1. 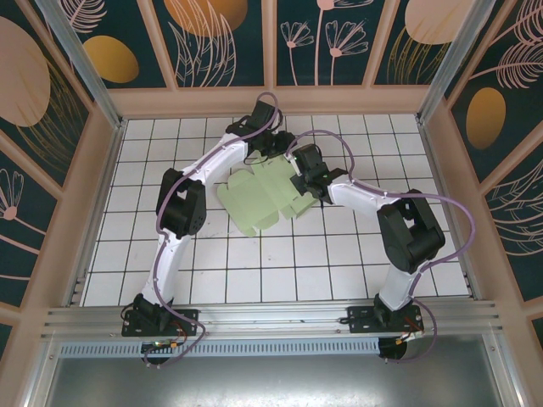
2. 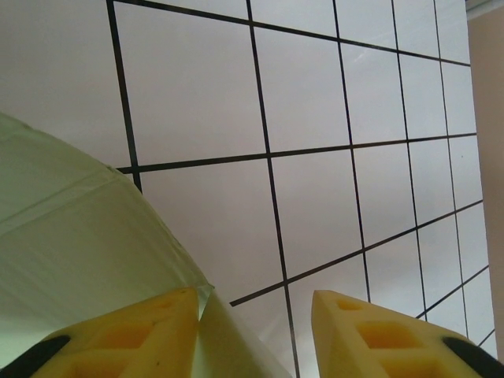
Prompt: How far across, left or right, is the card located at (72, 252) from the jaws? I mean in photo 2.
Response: left by 3.5 inches

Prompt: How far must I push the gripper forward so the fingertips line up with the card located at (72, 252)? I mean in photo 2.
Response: 2.1 inches

